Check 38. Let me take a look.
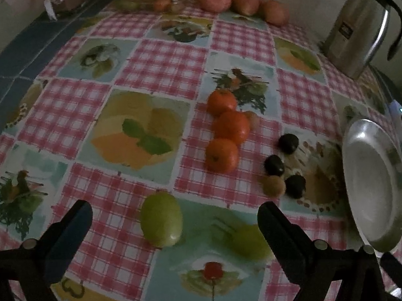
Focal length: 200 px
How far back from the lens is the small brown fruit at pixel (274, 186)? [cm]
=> Roughly 19.1 cm
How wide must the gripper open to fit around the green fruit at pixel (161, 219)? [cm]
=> Roughly 3.8 cm
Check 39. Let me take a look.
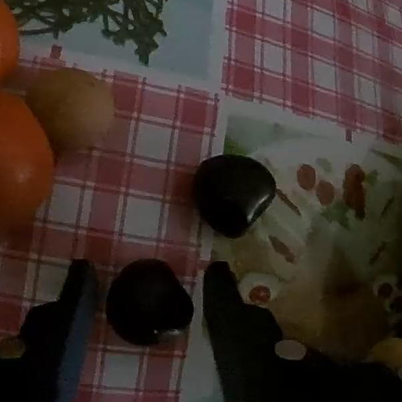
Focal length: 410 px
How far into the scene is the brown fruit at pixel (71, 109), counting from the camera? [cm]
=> Roughly 11.7 cm
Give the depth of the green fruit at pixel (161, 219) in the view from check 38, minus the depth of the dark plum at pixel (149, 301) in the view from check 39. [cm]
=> 4.6 cm
